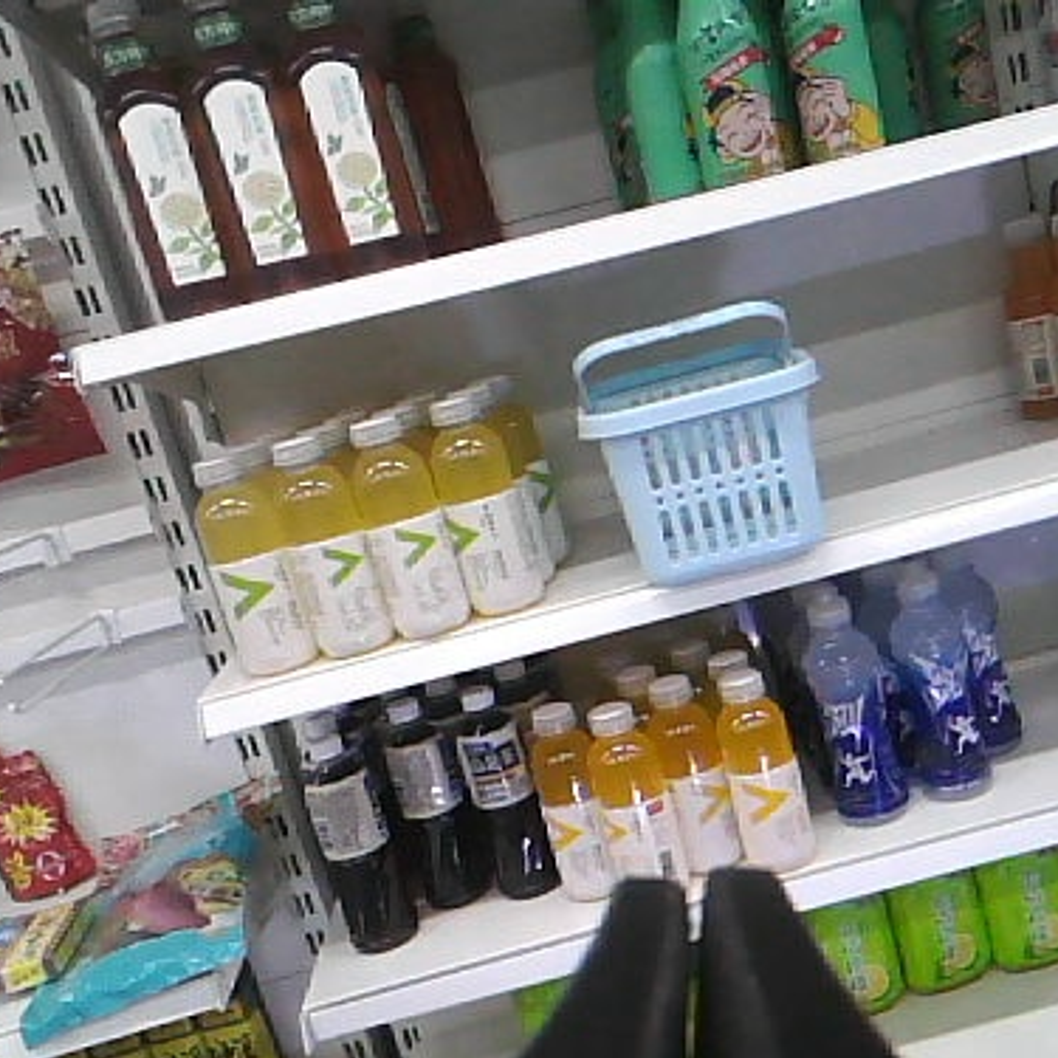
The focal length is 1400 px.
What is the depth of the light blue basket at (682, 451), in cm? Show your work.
Actual size ≈ 16.0 cm
Endpoints: (610, 471), (806, 418)
Apparent size = √((806 - 610)² + (471 - 418)²) = 203 px
Depth = focal length · actual size / apparent size = 1400 · 16.0 / 203 = 110.3 cm
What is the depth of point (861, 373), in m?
1.492
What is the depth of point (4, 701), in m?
1.467
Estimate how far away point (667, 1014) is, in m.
0.092
